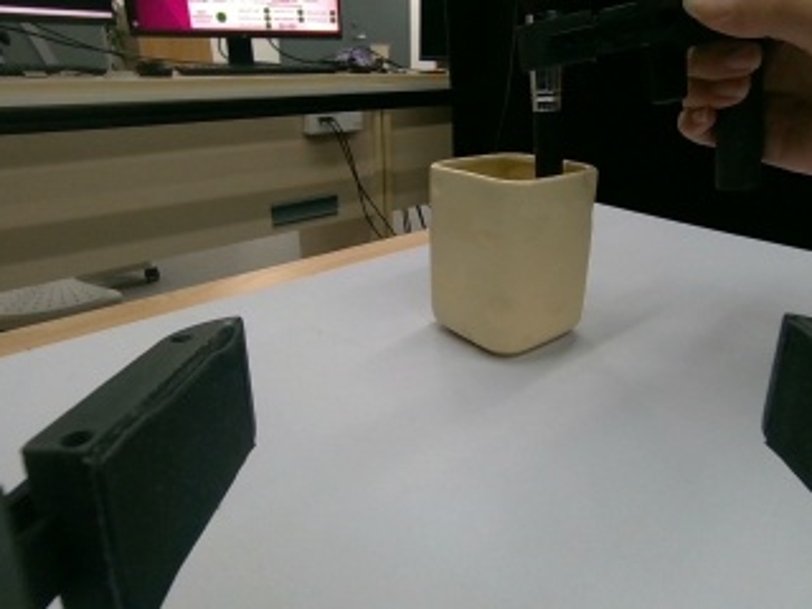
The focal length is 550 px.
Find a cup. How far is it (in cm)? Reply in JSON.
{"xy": [511, 219], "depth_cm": 29.9}
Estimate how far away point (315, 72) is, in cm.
159.9
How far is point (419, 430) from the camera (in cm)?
27.5
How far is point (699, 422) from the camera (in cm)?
28.1
